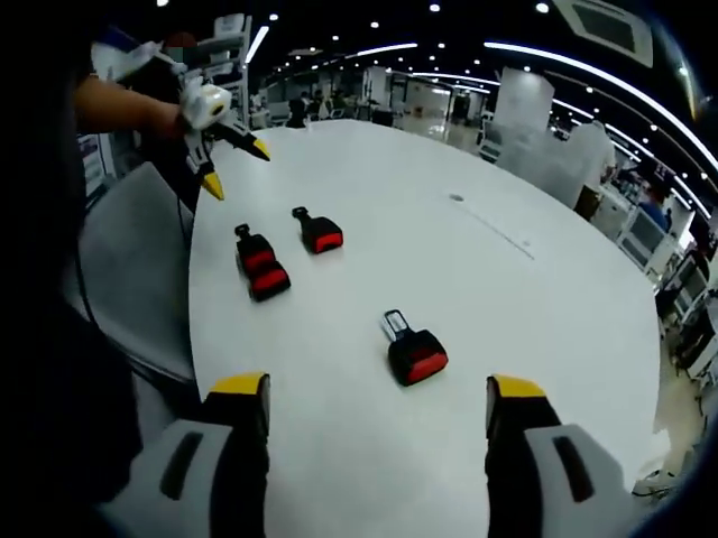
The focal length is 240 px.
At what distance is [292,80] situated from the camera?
4.094 meters

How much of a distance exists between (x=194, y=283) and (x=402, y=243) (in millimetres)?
342

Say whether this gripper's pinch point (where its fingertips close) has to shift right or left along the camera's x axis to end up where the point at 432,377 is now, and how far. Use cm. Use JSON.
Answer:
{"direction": "right", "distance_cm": 6.4}

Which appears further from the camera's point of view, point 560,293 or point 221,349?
point 560,293

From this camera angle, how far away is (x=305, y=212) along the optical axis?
1.441 feet

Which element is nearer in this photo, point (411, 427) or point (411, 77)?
point (411, 427)

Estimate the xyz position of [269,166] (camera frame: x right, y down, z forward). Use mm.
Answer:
(-325, -365, 690)

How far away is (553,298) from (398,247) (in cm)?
29.2

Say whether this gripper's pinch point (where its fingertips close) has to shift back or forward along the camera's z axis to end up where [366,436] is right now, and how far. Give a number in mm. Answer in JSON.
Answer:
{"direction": "forward", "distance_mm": 52}

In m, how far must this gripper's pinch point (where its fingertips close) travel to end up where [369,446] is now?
0.101

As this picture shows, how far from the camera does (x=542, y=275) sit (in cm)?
35.8

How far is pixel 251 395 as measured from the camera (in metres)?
0.066

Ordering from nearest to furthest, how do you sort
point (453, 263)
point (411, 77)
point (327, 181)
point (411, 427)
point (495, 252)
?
point (411, 427) → point (453, 263) → point (495, 252) → point (327, 181) → point (411, 77)

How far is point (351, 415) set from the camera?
0.629 ft

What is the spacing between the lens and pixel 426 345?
22.0 centimetres

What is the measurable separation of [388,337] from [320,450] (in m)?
0.141

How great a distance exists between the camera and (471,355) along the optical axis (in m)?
0.242

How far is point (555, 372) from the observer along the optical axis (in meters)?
0.218

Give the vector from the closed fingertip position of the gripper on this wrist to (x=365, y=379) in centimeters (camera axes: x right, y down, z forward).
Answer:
(-0.5, 4.2, 9.5)

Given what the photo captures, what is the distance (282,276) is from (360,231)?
174 millimetres

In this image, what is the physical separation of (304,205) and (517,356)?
0.467 m

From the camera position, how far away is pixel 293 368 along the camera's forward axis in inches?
8.74

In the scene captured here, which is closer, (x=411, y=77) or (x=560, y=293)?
(x=560, y=293)

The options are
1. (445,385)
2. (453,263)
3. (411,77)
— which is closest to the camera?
(445,385)

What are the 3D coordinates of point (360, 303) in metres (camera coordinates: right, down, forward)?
(-0.007, 0.035, 0.292)

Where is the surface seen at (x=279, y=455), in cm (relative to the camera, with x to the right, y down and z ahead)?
(-7.7, 16.0, 15.4)

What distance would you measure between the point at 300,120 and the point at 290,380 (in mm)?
1688
